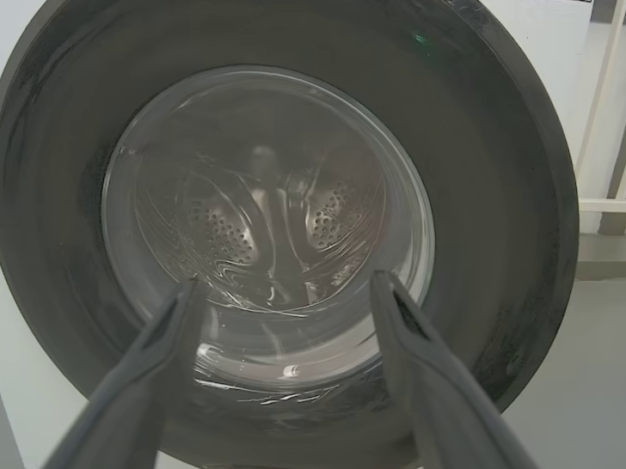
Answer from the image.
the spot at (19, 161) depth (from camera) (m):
0.31
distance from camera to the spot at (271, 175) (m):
0.39
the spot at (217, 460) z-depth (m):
0.39
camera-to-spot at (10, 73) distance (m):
0.29
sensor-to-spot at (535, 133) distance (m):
0.26
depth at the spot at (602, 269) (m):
1.24
